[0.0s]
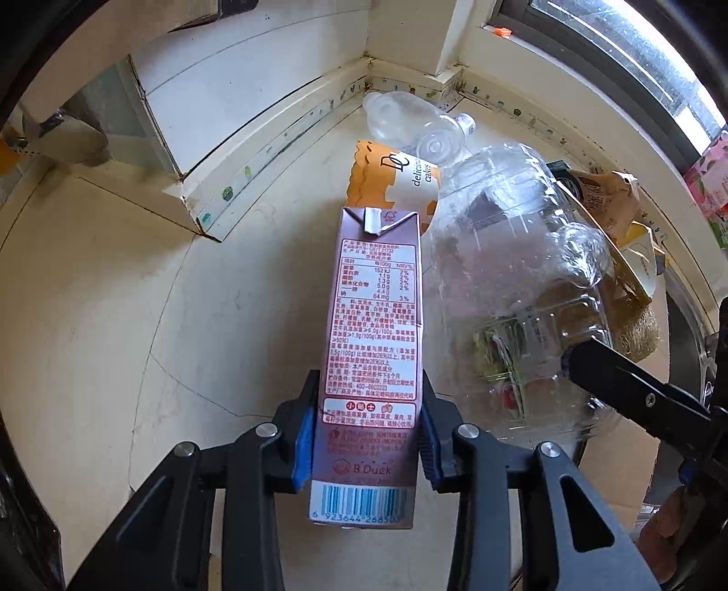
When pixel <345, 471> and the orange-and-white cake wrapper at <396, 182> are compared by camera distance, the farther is the orange-and-white cake wrapper at <396, 182>.
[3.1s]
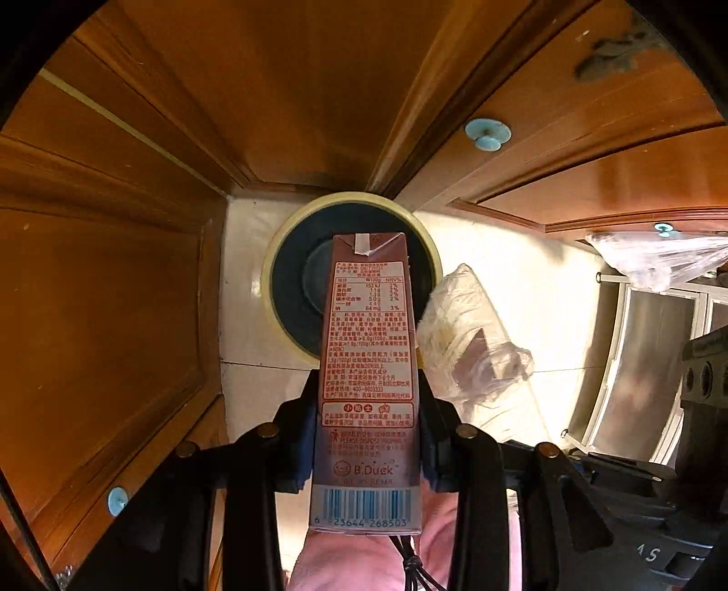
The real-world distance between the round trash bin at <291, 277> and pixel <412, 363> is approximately 39.5 centimetres.
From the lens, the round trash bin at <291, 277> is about 46.7 centimetres away.
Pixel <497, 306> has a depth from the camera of 63.2 centimetres.
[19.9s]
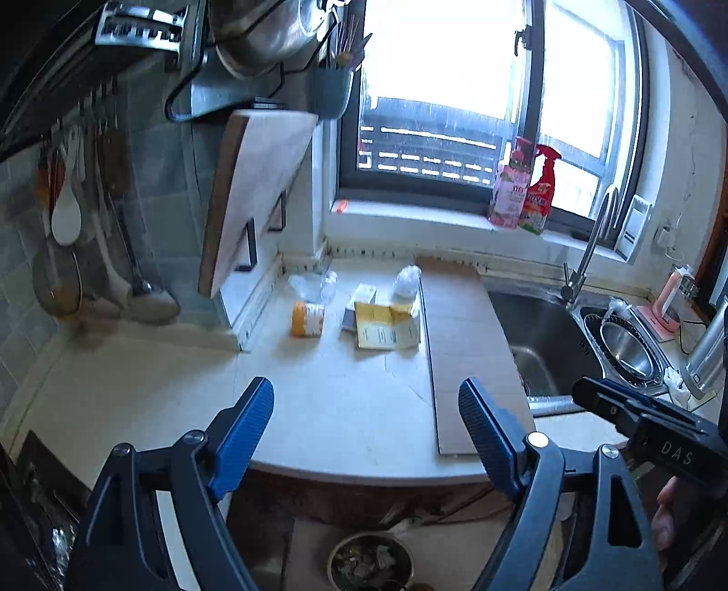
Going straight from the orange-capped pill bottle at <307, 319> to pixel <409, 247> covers 37.9 centimetres.
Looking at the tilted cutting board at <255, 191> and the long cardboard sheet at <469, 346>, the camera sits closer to the tilted cutting board.
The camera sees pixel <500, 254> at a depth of 70.9 centimetres.
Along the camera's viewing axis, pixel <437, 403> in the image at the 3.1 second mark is 9.8 centimetres out.
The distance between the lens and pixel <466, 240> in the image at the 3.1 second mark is 59.7 centimetres.
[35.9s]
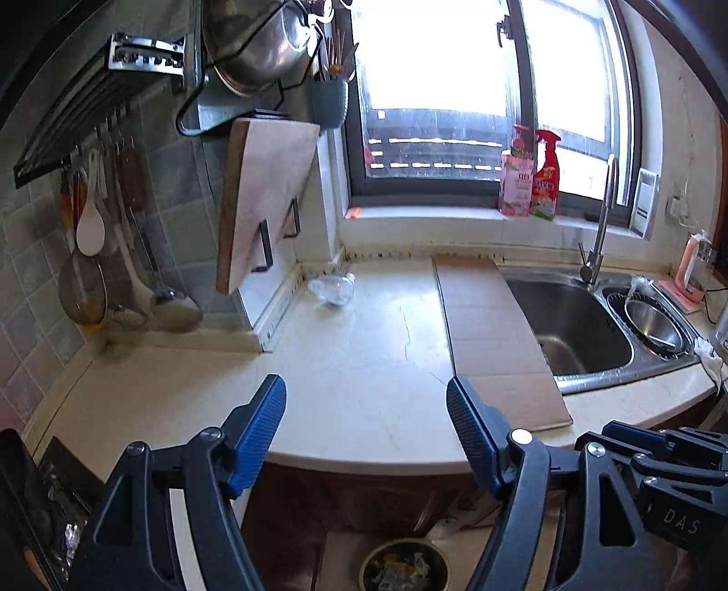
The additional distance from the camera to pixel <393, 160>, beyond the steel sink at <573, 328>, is 13.6 centimetres.
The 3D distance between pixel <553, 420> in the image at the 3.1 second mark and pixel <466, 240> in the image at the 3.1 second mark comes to 68.1 centimetres.
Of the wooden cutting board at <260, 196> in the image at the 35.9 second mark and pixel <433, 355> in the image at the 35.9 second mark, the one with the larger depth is pixel <433, 355> in the image at the 35.9 second mark.
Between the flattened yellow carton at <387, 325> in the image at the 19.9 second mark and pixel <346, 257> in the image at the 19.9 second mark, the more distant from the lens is pixel <346, 257> in the image at the 19.9 second mark.
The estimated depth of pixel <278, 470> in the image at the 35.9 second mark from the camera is 35.1 centimetres.
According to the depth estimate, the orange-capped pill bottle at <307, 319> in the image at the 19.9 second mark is 45.4 centimetres from the camera.
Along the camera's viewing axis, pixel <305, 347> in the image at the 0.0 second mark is 15.0 centimetres out.
